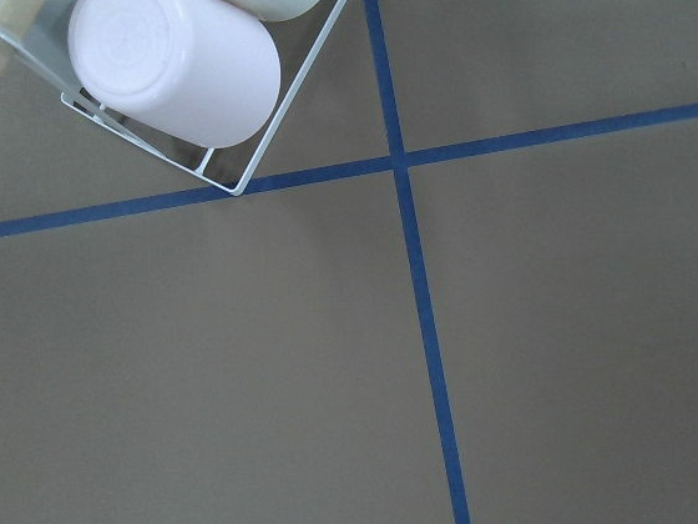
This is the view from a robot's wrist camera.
Compute the depth of the spot at pixel (564, 43) in camera coordinates. Use centimeters.
Answer:
39.9 centimetres
What is the depth value of the spot at pixel (470, 512)? Use centimeters.
Answer:
38.3 centimetres
So how far away from us is the spot at pixel (600, 220) in this picture? Use centimeters.
Answer:
39.1 centimetres
Estimate the real-world distance between the spot at pixel (686, 403) and the spot at pixel (531, 246). Use centimeters.
Answer:
14.8 centimetres
What is the depth value of the spot at pixel (531, 246)? Use centimeters.
Answer:
39.1 centimetres
What is the distance between the camera and the spot at pixel (266, 155)? Use centimeters.
Answer:
40.2 centimetres
